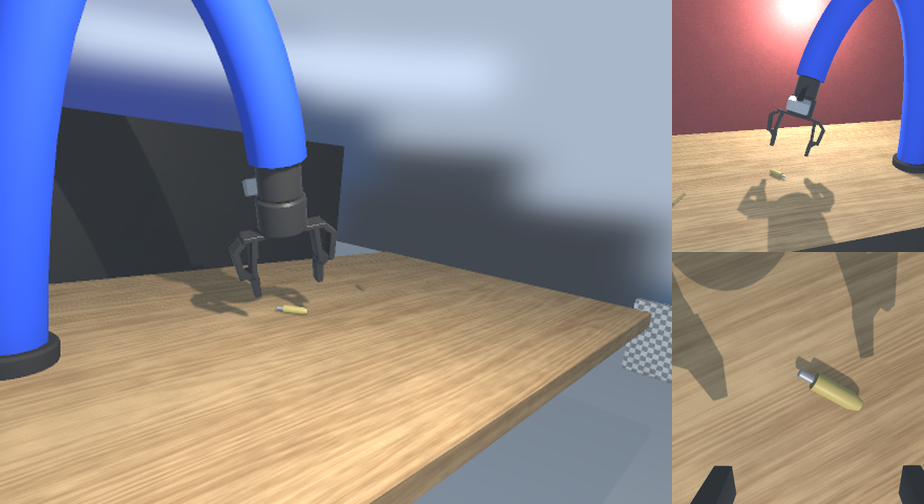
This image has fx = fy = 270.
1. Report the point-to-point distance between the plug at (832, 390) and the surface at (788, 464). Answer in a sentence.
The estimated distance from the surface at (788, 464) to the plug at (832, 390) is 5.8 cm.
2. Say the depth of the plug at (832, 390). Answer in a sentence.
The distance from the camera to the plug at (832, 390) is 16.3 cm.
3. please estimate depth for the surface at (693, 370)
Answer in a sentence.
The camera sees the surface at (693, 370) at a depth of 16.1 cm.
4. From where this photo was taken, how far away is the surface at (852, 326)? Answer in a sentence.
The distance between the camera and the surface at (852, 326) comes out to 17.4 cm.
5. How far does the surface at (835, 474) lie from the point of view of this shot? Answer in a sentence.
In this image, the depth of the surface at (835, 474) is roughly 18.2 cm.
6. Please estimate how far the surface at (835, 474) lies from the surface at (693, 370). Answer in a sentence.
The segment joining the surface at (835, 474) and the surface at (693, 370) has a length of 11.4 cm.
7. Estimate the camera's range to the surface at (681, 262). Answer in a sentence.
From where the picture was taken, the surface at (681, 262) is about 15.4 cm away.
